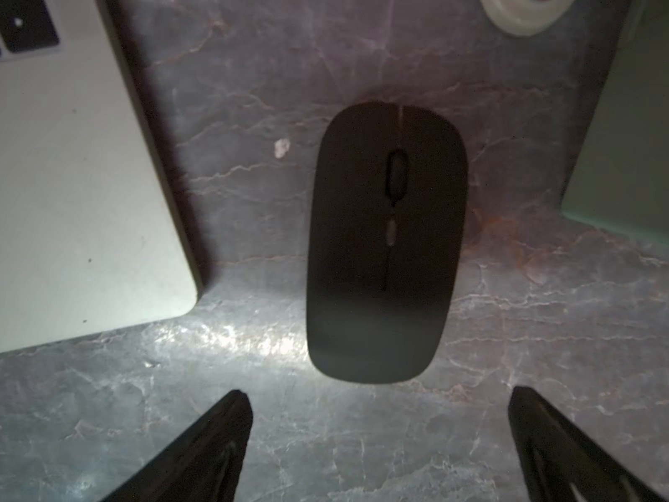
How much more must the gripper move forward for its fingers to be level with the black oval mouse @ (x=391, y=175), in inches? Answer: 1.4 in
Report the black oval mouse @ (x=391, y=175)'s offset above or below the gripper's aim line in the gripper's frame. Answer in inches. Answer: 2.5 in up
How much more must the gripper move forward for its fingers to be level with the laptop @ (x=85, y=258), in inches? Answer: 1.2 in
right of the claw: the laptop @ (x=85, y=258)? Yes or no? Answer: no
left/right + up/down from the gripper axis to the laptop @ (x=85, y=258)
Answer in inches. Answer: 4.4 in left, 1.4 in up
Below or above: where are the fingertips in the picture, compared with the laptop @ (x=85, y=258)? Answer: below
